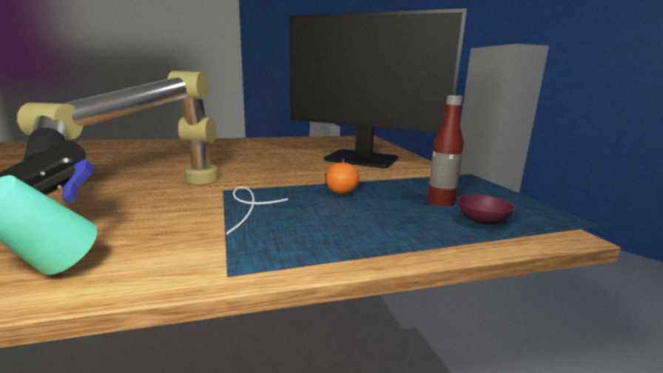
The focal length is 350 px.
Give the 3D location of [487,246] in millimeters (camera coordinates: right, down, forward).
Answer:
(260, 101, 580)

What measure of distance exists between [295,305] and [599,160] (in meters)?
2.584

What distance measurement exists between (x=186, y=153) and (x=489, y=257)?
99.0 cm

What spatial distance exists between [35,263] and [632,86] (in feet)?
9.281

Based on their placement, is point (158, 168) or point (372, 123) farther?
point (372, 123)

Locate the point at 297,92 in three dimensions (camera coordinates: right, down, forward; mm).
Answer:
(-117, -319, 1185)

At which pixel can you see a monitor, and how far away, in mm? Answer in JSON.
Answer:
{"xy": [374, 73], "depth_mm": 1064}

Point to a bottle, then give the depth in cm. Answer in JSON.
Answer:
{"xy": [447, 156], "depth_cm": 72.1}

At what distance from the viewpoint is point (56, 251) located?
424mm

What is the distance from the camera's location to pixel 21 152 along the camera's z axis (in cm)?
111.7

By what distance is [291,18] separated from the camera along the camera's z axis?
112.2 centimetres

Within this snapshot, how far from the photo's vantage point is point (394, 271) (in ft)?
1.637

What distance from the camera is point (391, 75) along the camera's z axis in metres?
1.045

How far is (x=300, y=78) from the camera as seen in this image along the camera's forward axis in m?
1.166

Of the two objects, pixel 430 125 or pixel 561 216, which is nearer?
pixel 561 216

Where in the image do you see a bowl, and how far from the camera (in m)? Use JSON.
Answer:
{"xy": [485, 206], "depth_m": 0.717}

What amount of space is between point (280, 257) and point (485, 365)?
47.09 inches

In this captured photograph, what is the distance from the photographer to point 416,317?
159.4cm

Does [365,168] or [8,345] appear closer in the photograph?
[8,345]

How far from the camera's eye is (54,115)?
58.0 cm
